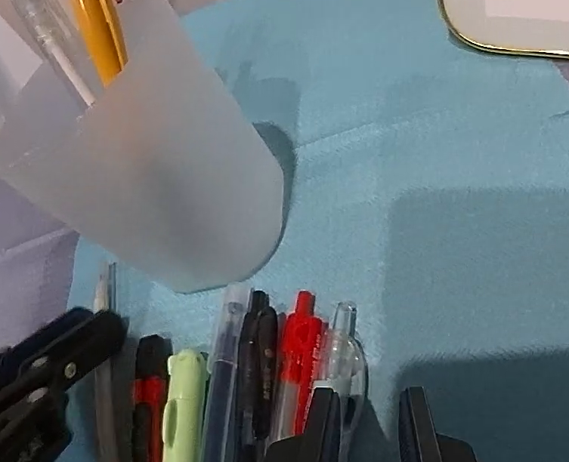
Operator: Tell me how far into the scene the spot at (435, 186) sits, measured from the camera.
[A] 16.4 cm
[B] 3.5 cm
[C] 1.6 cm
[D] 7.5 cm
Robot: [A] 16.4 cm
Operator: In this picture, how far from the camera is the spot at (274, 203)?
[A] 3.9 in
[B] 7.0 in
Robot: [B] 7.0 in
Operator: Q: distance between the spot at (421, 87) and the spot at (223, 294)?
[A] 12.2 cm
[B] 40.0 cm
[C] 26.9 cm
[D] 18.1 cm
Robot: [A] 12.2 cm
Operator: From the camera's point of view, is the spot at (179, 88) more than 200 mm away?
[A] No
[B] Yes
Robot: [A] No
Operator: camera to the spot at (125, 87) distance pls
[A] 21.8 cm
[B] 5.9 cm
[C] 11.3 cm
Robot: [C] 11.3 cm
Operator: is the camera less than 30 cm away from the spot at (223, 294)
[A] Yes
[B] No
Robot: [A] Yes
